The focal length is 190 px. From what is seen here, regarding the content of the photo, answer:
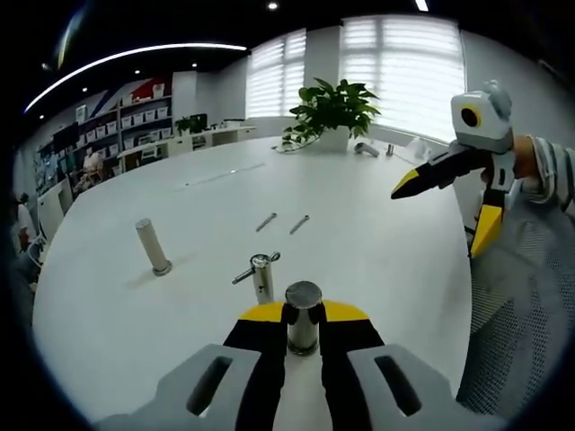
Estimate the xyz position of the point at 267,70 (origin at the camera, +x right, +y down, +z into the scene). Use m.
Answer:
(-0.633, -2.941, 2.863)

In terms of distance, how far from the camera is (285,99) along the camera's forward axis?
2.888 m

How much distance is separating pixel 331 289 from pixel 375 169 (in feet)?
1.808

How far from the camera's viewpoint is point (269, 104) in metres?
3.158

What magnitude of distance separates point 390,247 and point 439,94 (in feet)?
7.806

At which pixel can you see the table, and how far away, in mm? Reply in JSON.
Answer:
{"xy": [386, 260], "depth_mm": 213}

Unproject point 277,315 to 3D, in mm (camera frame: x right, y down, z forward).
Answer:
(-11, 49, 88)

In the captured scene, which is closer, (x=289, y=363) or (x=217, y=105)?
(x=289, y=363)

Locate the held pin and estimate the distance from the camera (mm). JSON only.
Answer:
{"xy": [305, 299], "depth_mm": 97}

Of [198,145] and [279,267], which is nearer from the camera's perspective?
[279,267]

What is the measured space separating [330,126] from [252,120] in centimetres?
349.3

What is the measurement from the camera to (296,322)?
9.9 centimetres

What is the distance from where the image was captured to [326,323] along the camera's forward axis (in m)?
0.080

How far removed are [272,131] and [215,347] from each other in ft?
12.212

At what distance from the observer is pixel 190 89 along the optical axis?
3644 mm

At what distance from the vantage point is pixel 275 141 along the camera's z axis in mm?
1091

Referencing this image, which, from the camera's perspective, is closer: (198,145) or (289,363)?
(289,363)

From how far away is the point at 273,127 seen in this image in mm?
3270

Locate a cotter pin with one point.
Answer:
[244, 274]

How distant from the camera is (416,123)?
1.726 metres
